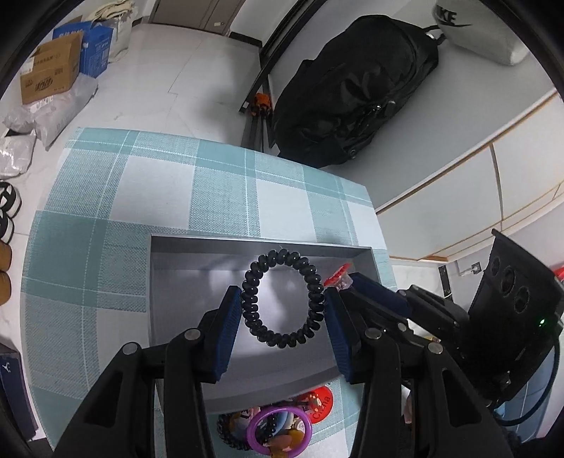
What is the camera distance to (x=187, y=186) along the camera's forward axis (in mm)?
190

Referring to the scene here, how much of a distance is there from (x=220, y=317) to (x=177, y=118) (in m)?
0.940

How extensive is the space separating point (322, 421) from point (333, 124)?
18.73 inches

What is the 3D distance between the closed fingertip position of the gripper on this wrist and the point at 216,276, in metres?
0.065

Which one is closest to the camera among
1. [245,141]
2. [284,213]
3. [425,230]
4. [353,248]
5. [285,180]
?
[353,248]

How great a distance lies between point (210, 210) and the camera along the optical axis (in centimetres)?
19.5

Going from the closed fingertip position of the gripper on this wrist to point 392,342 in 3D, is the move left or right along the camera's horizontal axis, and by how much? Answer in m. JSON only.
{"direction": "right", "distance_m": 0.042}

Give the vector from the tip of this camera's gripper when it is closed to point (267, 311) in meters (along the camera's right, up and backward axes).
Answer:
(-0.012, -0.027, -0.049)

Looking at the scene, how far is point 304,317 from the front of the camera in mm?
196

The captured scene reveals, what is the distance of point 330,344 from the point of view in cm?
19.6

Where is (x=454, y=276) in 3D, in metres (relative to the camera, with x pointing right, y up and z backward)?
(1.438, -0.302, -1.370)

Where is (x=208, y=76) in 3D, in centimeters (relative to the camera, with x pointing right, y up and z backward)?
(-42.0, 94.7, -94.3)

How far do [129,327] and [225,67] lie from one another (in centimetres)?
156.2

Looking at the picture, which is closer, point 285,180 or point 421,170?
point 285,180

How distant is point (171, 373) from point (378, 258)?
11.81 inches

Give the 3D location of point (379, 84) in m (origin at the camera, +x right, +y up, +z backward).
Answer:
(0.171, 0.273, -0.279)

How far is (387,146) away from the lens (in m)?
0.405

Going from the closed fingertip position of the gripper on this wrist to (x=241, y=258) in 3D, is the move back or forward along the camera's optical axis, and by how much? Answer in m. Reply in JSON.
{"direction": "forward", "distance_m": 0.025}

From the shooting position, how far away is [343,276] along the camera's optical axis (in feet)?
0.514

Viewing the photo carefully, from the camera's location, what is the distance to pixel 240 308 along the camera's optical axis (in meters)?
0.113

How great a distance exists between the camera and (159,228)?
6.35 inches

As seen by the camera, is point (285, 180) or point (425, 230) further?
point (425, 230)

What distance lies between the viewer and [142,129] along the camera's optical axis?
0.631 metres

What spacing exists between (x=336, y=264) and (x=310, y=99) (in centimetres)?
36.8

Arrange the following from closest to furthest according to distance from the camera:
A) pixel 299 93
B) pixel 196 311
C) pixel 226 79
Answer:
pixel 196 311, pixel 299 93, pixel 226 79

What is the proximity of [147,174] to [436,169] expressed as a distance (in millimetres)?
437
